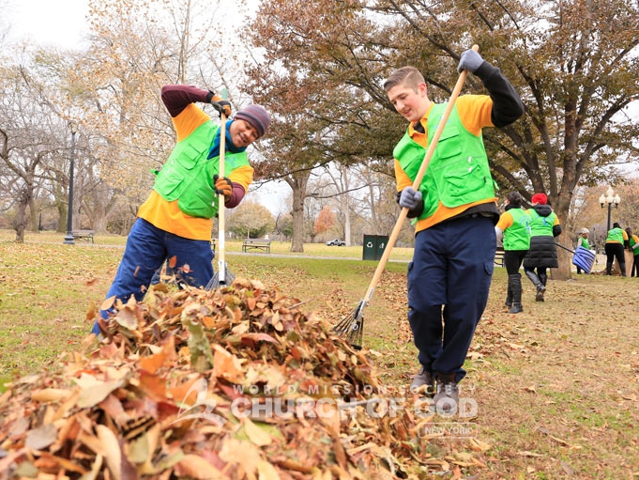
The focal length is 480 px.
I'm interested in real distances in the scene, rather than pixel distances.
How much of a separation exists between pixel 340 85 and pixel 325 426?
1221cm

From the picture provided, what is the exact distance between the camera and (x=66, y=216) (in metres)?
40.8

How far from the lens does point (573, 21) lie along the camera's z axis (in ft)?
35.7

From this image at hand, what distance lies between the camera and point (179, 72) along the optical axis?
17.3 m

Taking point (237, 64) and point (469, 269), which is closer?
point (469, 269)

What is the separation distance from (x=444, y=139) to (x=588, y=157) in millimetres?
12844

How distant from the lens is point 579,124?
13.6m

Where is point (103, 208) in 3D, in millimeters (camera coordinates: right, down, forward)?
(-18072, -2672, 40457)

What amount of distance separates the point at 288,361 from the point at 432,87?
12.1 m

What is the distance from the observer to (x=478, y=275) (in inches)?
119

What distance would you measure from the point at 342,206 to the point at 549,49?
1623 inches

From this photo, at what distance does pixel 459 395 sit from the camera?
340 centimetres

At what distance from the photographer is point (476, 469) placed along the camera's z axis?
237 cm

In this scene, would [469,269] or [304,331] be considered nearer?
[304,331]

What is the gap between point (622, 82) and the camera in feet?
35.8

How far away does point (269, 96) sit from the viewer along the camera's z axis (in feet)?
40.6

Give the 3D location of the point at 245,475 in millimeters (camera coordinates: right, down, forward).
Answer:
(-201, 639, 1307)

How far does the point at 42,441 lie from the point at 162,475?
0.33 meters

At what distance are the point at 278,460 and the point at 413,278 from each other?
6.57 ft

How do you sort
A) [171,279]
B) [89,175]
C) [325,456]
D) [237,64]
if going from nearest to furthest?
[325,456] < [171,279] < [237,64] < [89,175]

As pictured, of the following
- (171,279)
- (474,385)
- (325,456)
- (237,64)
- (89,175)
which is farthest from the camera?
(89,175)

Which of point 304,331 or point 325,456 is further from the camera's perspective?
point 304,331

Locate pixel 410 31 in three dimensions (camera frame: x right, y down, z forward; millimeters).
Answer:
(2143, -4903, 11312)
